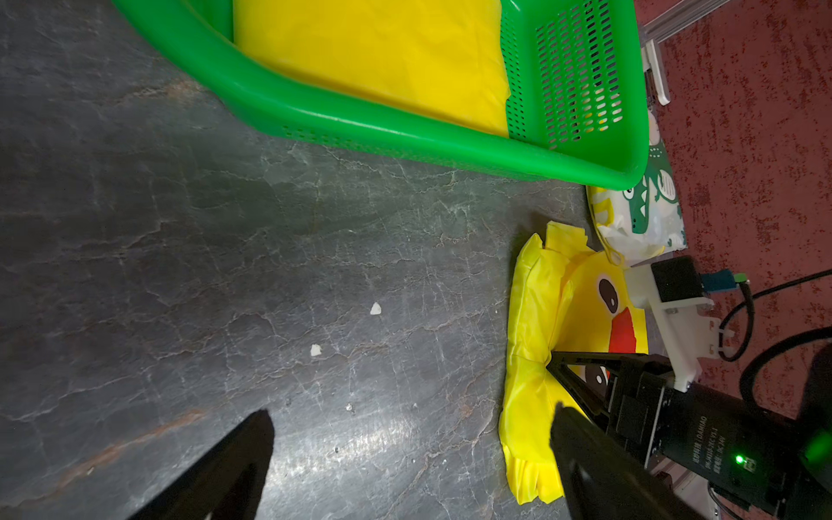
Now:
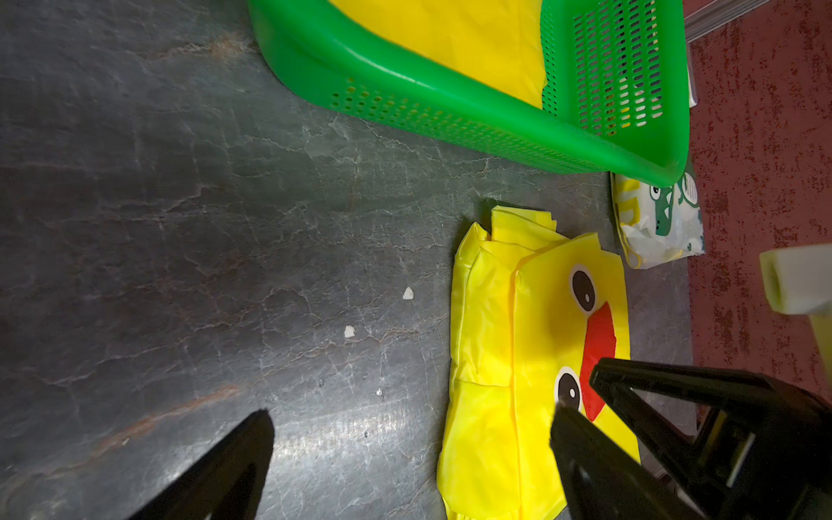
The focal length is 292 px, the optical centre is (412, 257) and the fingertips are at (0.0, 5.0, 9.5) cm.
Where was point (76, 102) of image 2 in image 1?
[35, 152]
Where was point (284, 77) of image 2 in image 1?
[237, 114]
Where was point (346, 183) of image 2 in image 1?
[308, 207]
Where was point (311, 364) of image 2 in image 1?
[277, 384]
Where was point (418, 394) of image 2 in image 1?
[389, 407]
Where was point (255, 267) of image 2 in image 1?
[217, 294]
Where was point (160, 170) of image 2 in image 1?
[119, 209]
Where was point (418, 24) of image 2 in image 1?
[370, 51]
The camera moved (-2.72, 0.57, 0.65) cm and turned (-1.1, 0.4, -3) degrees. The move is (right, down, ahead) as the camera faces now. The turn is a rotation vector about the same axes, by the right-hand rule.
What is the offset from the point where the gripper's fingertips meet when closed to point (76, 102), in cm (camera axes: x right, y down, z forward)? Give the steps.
Match in image 1: (35, 152)
Lens distortion: small
Corrected for the turn = (35, 152) rotated by (1.1, -0.4, 3) degrees = (33, 125)
Disparity in x = 33 − 76 = -43 px
Pixels from centre = 33 − 412 = -379 px
Depth = (focal length × move right − pixels from centre × move ahead) / disparity = (292 × (-2.72) − (-379) × 0.65) / (-43) = (-794.24 − (-246.35)) / (-43) = -547.89 / (-43) = 12.7 cm
Right of the camera ≈ -14.7 cm
Down from the camera ≈ -6.4 cm
Offset = (right, down, depth) − fingertips = (-14.7, -6.4, 12.7) − (0.0, 5.0, 9.5) = (-14.7, -11.4, 3.2) cm
Between the fingers? no
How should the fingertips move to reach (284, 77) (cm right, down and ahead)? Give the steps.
Match in image 1: (237, 114)
Lens distortion: small
Corrected for the turn = (237, 114) rotated by (1.1, -0.4, 3) degrees = (240, 97)
Disparity in x = 240 − 284 = -44 px
Pixels from centre = 240 − 412 = -172 px
Depth = (focal length × move right − pixels from centre × move ahead) / disparity = (292 × (-2.72) − (-172) × 0.65) / (-44) = (-794.24 − (-111.8)) / (-44) = -682.44 / (-44) = 15.5 cm
Right of the camera ≈ -6.9 cm
Down from the camera ≈ -9.0 cm
Offset = (right, down, depth) − fingertips = (-6.9, -9.0, 15.5) − (0.0, 5.0, 9.5) = (-6.9, -14.0, 6.0) cm
Between the fingers? no
